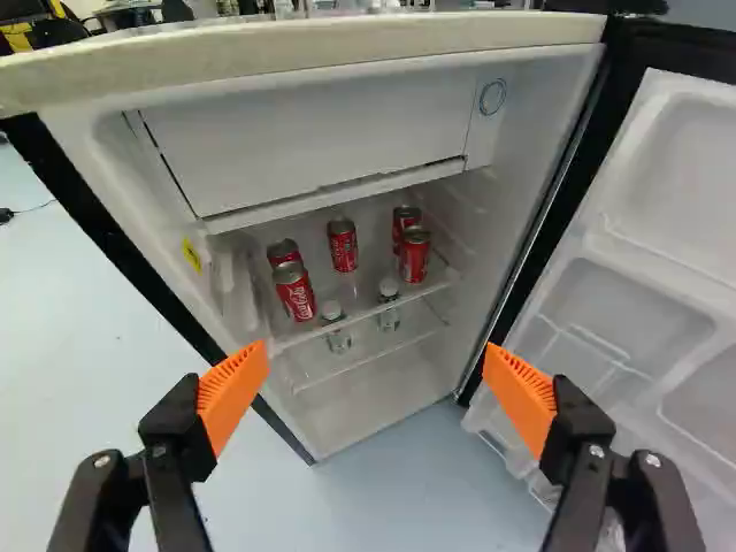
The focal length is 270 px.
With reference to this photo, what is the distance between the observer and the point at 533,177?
1.136 ft

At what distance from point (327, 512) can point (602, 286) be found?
0.70 m

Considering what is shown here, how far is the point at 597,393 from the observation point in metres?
0.35

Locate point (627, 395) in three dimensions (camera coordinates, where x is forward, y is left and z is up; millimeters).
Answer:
(326, -299, -130)

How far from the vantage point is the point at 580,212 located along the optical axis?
0.30 metres

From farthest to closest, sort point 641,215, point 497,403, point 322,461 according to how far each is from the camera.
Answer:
point 322,461 → point 497,403 → point 641,215

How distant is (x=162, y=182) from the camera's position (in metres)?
0.24

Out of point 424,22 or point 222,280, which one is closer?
point 424,22

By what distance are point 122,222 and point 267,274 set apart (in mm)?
381

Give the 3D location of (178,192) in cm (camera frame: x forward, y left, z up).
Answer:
(25.3, 18.6, 8.8)

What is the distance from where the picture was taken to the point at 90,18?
4.28 meters

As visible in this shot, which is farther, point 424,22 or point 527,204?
point 527,204

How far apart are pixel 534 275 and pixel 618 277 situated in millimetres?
125

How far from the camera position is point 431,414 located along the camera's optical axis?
767 millimetres

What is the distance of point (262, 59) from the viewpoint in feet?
0.52

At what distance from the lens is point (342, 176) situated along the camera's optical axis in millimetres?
316

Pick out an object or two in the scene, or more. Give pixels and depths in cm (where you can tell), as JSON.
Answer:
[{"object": "shelf", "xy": [365, 312]}, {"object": "fridge", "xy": [309, 41], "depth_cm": 16.2}]

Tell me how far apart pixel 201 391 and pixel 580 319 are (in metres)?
0.39
